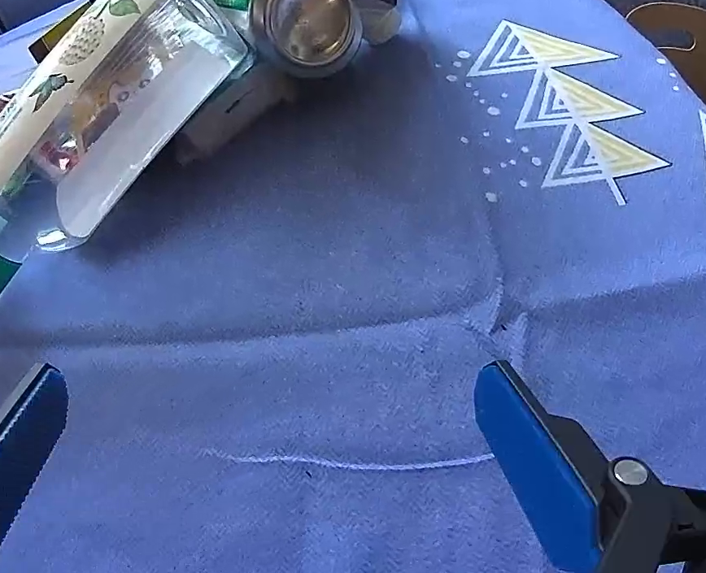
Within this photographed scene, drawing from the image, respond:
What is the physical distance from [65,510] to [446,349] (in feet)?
0.515

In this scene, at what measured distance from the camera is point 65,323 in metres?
0.198

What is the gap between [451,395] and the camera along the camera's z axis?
0.168m

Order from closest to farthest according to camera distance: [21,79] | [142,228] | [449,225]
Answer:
[449,225] → [142,228] → [21,79]

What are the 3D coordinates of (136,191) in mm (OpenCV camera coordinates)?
(-110, -48, 234)

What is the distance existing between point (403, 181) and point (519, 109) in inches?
2.92

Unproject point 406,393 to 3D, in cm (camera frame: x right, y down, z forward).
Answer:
(1.9, 3.7, 17.0)

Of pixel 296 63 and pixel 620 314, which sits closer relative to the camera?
pixel 620 314

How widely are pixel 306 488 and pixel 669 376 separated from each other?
13.7 centimetres

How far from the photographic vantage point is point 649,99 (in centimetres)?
21.6

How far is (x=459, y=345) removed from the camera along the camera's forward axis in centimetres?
17.6

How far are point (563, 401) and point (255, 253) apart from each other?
0.134 meters

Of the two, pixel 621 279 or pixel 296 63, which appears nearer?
pixel 621 279

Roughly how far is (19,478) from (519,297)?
0.549 ft

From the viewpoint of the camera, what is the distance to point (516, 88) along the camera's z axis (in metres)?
0.234

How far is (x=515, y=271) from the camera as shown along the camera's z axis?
0.187m

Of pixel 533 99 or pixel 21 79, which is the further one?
pixel 21 79

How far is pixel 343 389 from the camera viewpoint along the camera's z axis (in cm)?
17.4

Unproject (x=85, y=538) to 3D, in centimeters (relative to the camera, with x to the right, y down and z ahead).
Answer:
(-9.4, 9.9, 15.1)

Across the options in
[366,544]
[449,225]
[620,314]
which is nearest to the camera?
[366,544]

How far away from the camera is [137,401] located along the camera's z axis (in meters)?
0.178

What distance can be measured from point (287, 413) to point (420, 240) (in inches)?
3.31

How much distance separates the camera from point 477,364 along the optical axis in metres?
0.171
